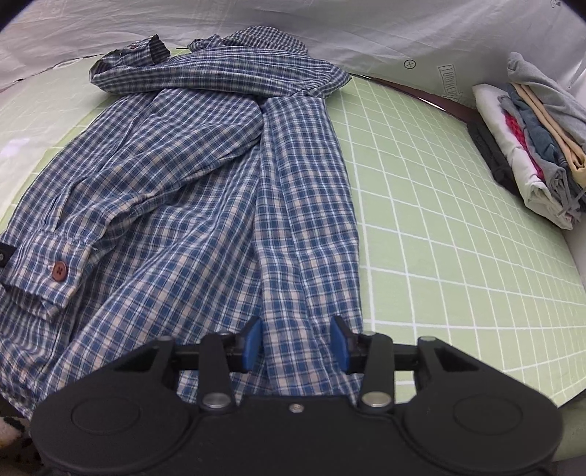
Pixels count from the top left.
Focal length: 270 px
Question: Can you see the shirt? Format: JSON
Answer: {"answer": true}

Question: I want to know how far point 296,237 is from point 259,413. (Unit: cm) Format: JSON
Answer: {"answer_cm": 15.7}

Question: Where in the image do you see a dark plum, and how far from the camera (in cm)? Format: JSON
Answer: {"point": null, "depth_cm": null}

